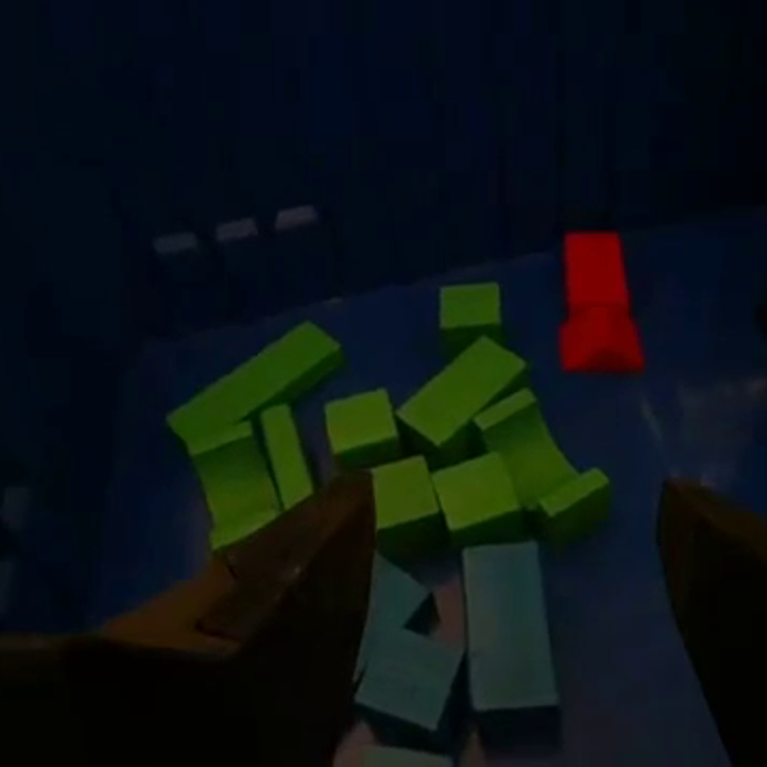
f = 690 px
Prompt: Suppose the image is rotated 180 degrees. Which of the red block at (595, 263) or the small blue block at (399, 597) would end up nearer the bottom edge?
Response: The red block

Prompt: For a vector drawn from the red block at (595, 263) to the small blue block at (399, 597) in image coordinates, does its horizontal component point right or left?
Response: Left

